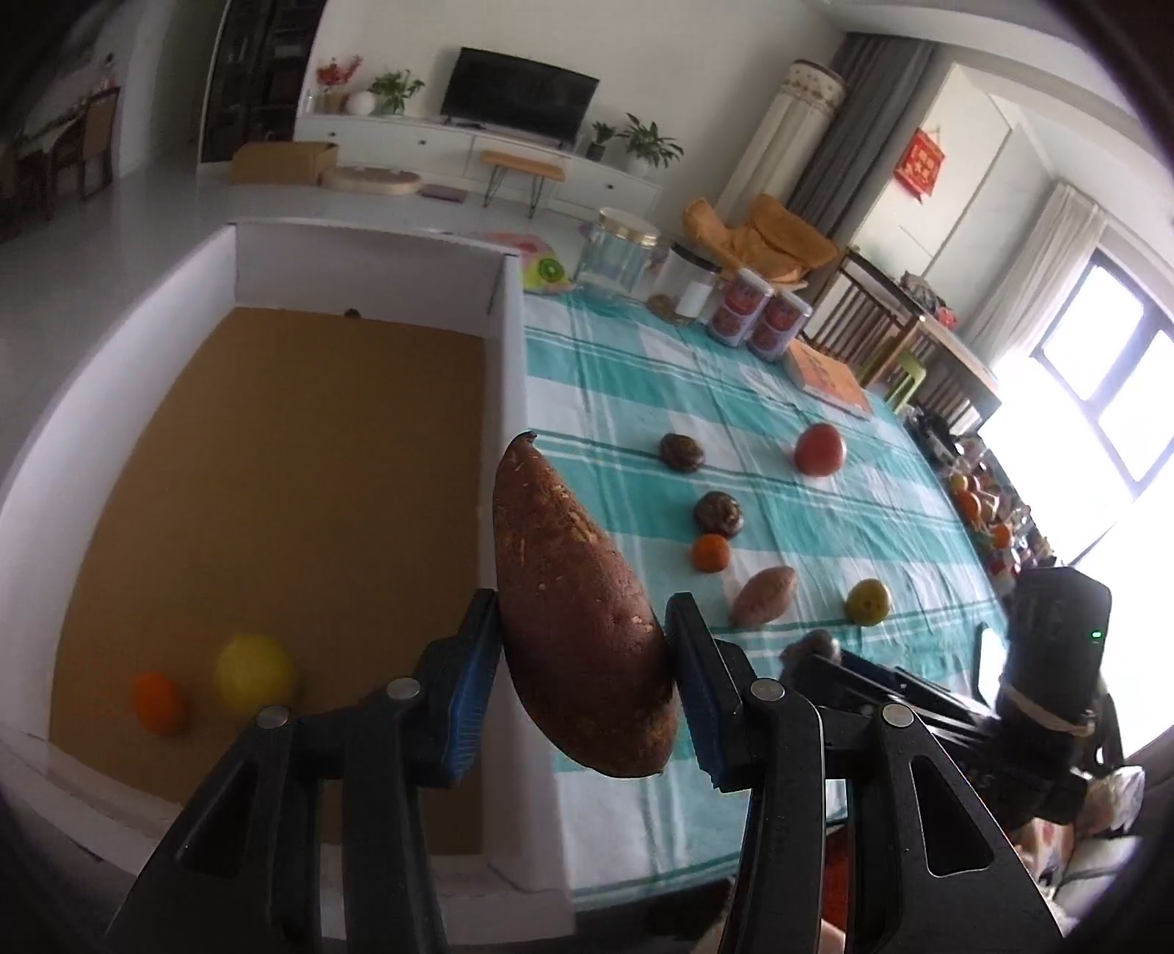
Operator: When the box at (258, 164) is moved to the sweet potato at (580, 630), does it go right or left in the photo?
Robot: right
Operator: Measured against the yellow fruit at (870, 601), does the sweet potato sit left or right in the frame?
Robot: left
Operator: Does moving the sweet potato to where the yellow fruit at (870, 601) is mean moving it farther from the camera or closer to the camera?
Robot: farther
